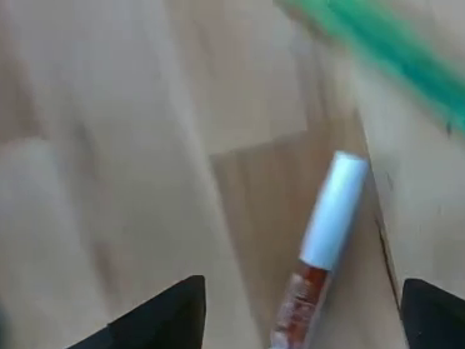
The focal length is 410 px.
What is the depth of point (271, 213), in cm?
11.5
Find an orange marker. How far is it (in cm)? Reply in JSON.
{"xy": [340, 194], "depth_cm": 11.0}
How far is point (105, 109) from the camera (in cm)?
11.4
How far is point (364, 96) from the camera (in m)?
0.11
